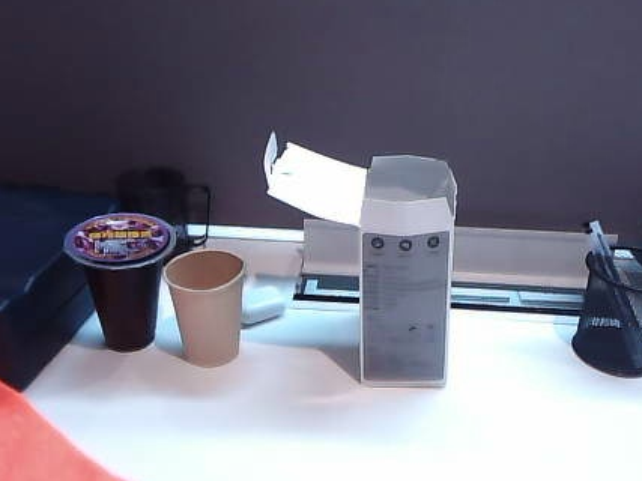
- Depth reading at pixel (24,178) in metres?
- 0.872 m
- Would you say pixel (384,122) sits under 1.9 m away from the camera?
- Yes
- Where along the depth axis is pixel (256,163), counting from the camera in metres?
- 0.824 m
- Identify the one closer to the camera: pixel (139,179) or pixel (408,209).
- Pixel (408,209)
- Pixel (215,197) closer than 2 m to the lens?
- Yes
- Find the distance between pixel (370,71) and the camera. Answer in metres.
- 0.752 m
